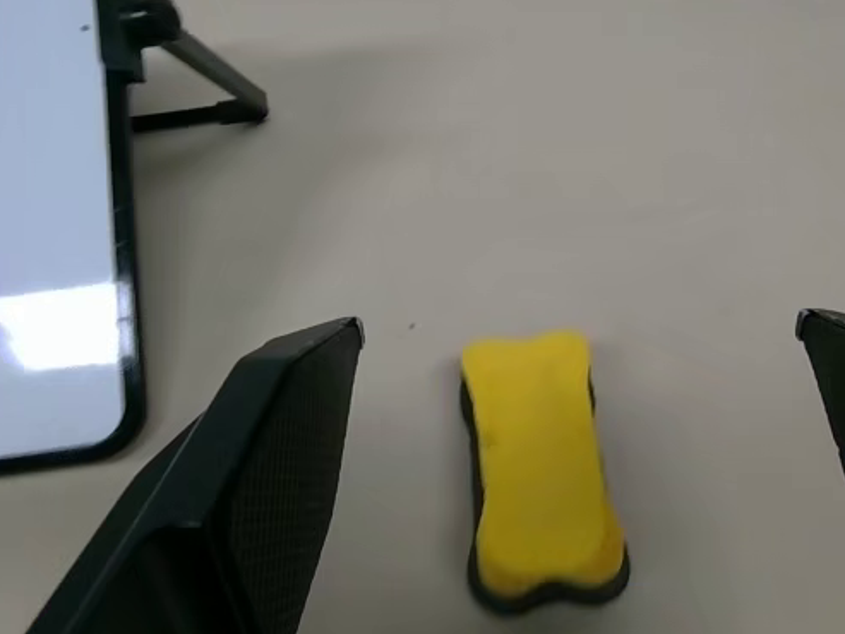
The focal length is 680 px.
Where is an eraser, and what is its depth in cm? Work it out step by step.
Location: (539, 465)
Opposite edges: (521, 339), (552, 602)
Size in pixels = √((552 − 521)² + (602 − 339)²) = 265 px
Actual size ≈ 7.0 cm
Depth = focal length × actual size / size in pixels = 680 × 7.0 / 265 = 18.0 cm
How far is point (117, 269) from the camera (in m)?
0.204
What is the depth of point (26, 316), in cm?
19.8
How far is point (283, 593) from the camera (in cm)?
7.0
